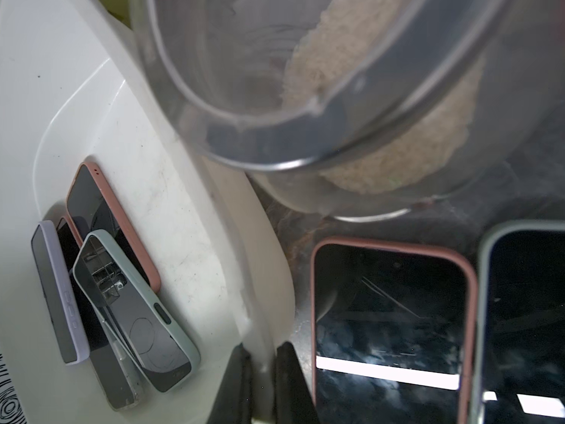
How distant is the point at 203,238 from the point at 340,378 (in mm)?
126

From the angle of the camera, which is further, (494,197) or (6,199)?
(6,199)

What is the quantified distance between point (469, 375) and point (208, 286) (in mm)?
165

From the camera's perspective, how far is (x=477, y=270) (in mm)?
118

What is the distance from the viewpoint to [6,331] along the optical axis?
26.2 cm

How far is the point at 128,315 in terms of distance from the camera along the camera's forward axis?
8.96 inches

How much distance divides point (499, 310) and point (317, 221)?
0.286ft

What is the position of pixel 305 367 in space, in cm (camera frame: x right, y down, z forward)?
(1.4, 9.5, 16.8)

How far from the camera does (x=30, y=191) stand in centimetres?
25.7

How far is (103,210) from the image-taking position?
235mm

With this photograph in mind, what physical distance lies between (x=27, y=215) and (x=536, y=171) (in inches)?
16.89

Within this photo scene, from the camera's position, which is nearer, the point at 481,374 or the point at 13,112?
the point at 481,374

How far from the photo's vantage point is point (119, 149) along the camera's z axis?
0.729ft

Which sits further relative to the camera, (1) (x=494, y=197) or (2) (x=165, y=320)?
(2) (x=165, y=320)

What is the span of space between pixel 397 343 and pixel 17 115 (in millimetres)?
325

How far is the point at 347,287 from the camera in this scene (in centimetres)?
14.3

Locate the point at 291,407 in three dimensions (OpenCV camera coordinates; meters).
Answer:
(0.002, 0.046, 0.065)

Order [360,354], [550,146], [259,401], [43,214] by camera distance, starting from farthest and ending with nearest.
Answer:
1. [43,214]
2. [360,354]
3. [550,146]
4. [259,401]

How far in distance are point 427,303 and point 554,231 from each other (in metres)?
0.05

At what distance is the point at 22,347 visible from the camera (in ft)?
0.87

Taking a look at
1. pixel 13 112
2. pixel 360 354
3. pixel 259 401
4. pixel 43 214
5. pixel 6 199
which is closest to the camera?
pixel 259 401

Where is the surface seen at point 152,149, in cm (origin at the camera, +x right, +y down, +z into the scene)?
(-10.9, -4.8, 20.4)

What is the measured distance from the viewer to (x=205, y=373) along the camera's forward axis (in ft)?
0.69
